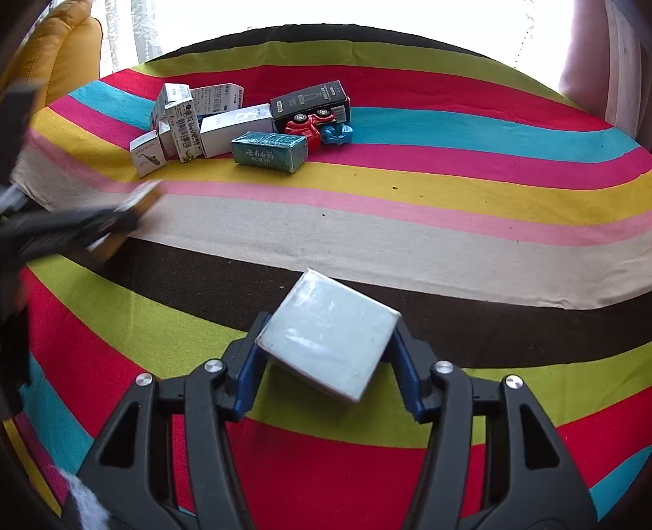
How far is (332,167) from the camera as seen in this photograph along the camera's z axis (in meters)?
0.221

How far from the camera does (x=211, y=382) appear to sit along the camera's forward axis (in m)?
0.066

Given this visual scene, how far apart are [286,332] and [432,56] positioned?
1.135 ft

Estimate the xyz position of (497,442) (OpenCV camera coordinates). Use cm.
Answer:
(5.1, 5.6, 4.7)

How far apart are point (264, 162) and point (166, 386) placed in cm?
20.2

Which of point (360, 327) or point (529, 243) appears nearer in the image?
point (360, 327)

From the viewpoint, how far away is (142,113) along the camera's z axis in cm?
26.2

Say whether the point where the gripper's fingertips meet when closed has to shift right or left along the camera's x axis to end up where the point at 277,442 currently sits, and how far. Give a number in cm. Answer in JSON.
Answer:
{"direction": "left", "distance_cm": 2.4}

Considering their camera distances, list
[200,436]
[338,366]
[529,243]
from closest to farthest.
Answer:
[200,436] < [338,366] < [529,243]

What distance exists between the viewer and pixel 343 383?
0.076 m

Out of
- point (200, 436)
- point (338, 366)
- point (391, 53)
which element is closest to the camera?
point (200, 436)

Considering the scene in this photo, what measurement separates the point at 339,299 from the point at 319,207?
105 millimetres

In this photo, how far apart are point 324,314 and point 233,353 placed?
38mm

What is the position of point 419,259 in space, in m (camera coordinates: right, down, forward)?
(0.057, 0.001, 0.152)

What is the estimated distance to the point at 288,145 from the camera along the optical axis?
0.201 meters

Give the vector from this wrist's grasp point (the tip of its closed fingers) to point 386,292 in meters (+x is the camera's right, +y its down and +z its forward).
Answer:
(0.031, -0.017, 0.008)

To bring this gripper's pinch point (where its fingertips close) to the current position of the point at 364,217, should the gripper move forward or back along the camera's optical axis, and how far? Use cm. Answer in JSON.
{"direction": "forward", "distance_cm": 4.8}

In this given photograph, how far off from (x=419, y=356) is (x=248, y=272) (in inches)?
4.24

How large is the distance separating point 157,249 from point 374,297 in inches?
6.31

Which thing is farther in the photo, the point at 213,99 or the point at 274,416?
the point at 213,99

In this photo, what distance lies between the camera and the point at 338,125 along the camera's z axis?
0.239 m

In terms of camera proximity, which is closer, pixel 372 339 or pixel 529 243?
pixel 372 339

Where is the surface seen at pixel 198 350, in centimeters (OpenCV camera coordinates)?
(-6.9, 4.9, 11.4)

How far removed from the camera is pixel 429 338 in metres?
0.119

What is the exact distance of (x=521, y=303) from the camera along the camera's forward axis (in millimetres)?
126

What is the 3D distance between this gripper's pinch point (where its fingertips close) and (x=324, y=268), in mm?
36

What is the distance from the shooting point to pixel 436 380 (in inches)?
2.76
